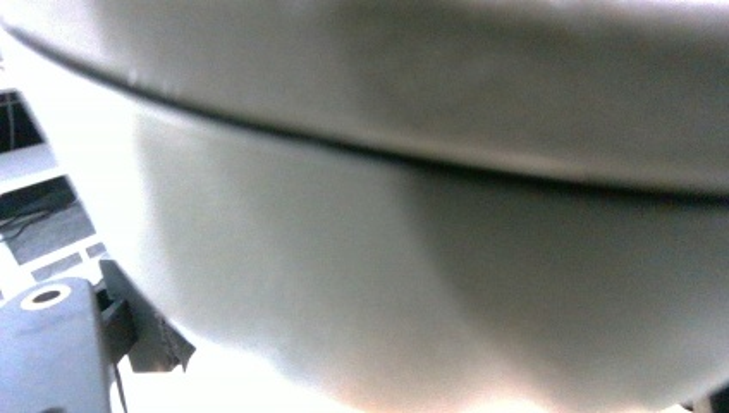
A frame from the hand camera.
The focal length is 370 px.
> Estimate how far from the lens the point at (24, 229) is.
It's roughly 158.3 cm from the lens.
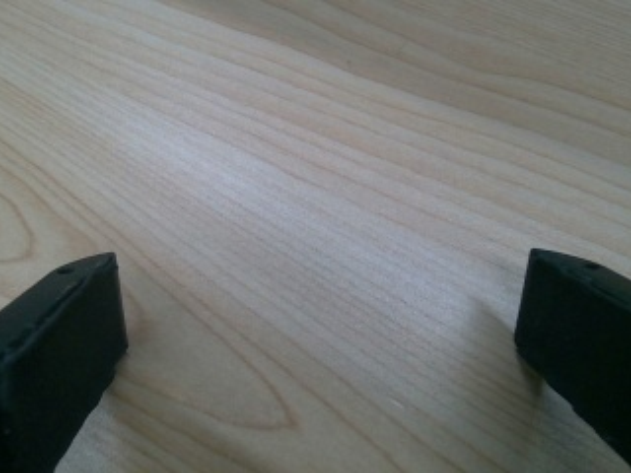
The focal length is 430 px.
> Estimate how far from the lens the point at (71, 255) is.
It's roughly 10.4 cm from the lens.
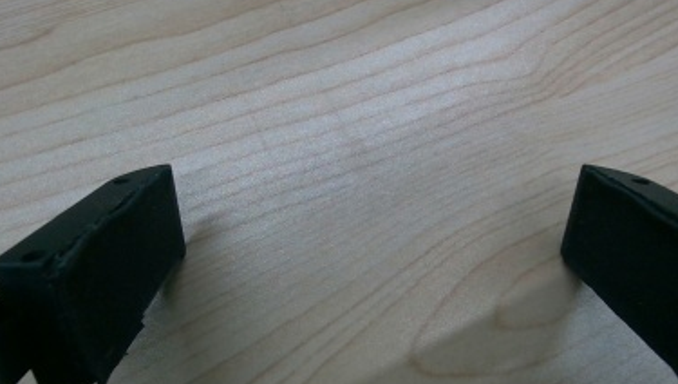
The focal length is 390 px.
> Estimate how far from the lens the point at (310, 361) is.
It's roughly 8.6 cm from the lens.
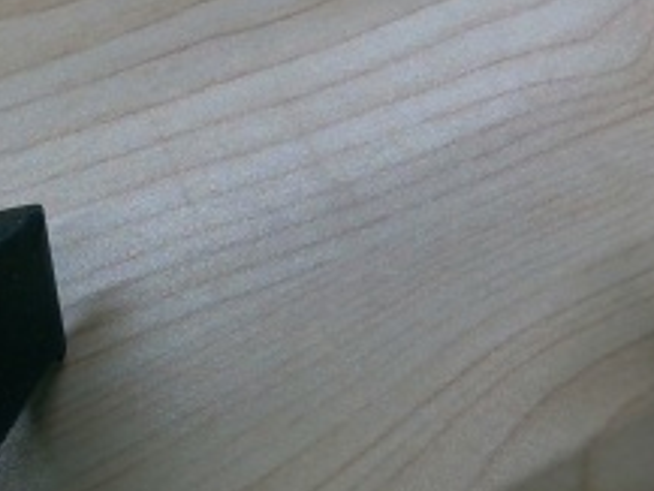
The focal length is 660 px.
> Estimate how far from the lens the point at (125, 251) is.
It's roughly 10.2 cm from the lens.
